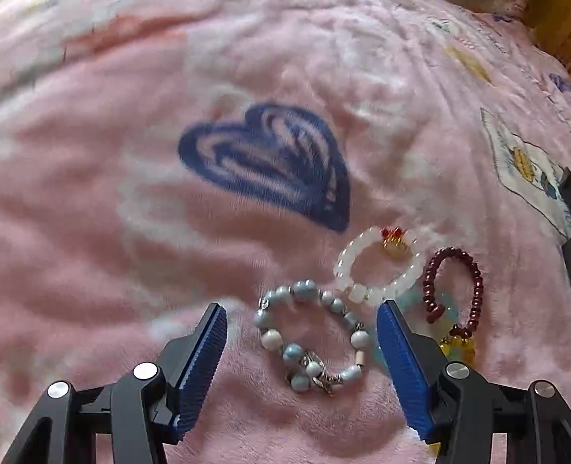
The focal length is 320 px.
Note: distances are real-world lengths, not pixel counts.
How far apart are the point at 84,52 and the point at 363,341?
384mm

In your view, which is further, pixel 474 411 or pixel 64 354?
pixel 64 354

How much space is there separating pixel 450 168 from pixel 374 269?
13.3 cm

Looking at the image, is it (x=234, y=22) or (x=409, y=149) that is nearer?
(x=409, y=149)

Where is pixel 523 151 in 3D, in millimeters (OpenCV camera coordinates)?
(324, -112, 330)

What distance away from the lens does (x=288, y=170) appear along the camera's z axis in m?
0.21

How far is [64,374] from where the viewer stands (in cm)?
11.7

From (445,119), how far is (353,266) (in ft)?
0.72

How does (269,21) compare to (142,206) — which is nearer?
(142,206)

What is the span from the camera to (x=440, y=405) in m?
0.06

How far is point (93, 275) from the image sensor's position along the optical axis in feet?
0.49

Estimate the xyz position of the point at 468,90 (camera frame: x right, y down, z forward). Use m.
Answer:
(0.276, -0.216, 0.384)

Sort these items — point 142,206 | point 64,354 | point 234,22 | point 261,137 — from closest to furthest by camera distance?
point 64,354, point 142,206, point 261,137, point 234,22

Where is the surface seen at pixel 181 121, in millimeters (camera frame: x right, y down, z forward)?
(-78, -82, 216)

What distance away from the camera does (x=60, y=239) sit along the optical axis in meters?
0.15

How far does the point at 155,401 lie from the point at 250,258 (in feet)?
0.37

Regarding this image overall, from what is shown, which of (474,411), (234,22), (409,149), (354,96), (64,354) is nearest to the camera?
(474,411)

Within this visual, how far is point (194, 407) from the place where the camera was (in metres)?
0.07

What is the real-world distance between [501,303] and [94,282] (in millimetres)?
274

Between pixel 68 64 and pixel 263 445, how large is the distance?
1.229 feet

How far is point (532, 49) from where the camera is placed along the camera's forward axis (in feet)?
2.67

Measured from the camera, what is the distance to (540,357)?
17.2 centimetres

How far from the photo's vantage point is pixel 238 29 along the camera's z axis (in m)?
0.33
